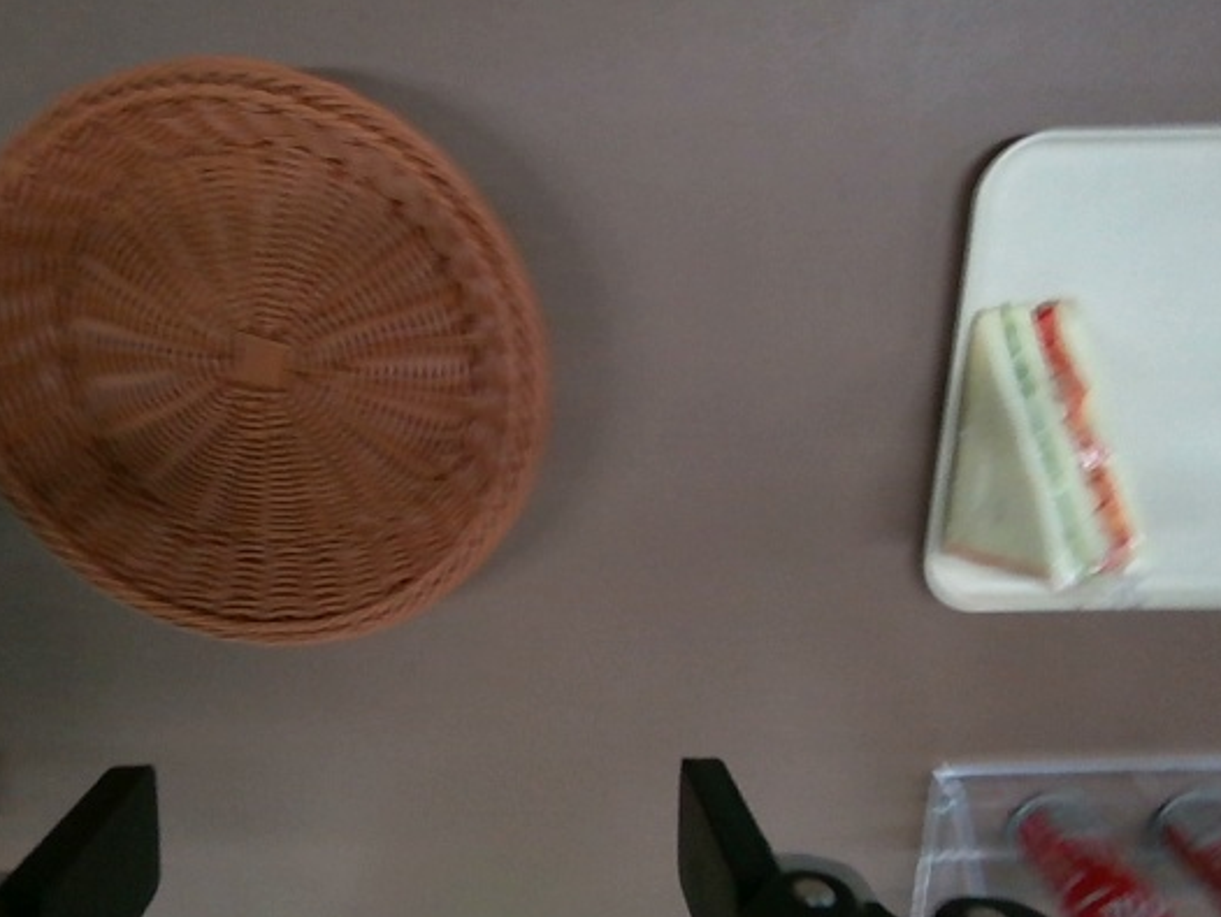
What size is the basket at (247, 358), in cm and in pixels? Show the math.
Real size ≈ 29.2 cm
Opposite edges: (42, 117), (452, 585)
Size in pixels = √((452 - 42)² + (585 - 117)²) = 622 px
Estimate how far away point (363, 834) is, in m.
0.61
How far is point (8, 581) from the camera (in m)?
0.54
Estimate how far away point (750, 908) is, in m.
0.11
